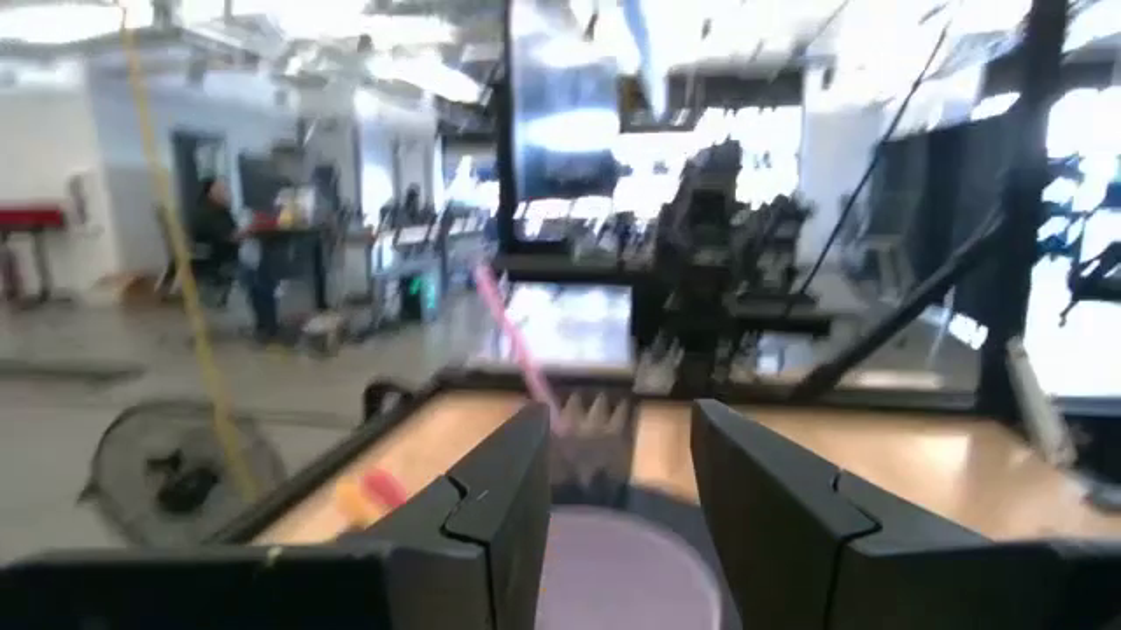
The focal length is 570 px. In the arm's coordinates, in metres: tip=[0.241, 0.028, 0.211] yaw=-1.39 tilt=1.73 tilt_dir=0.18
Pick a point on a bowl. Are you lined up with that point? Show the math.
Bowl: pixel (624, 569)
Spot straight below the gripper: below the image
Offset right in the image ≈ 0.021 m
Offset up in the image ≈ 0.188 m
Image right, in the arm's axes = (cos(yaw), sin(yaw)) = (cos(-1.39), sin(-1.39)) = (0.180, -0.984)
Image up, in the arm's axes = (-sin(yaw), cos(yaw)) = (0.984, 0.180)
Move = offset right * image right + offset up * image up = 0.021 * (0.180, -0.984) + 0.188 * (0.984, 0.180) = (0.189, 0.013) m
New position = tip + move = (0.241, 0.028) + (0.189, 0.013) = (0.430, 0.041) m
Distance to move = sqrt(0.189^2 + 0.013^2) = 0.189 m
Lined up (within 0.02 m)? 0.189 >= 0.02, so no
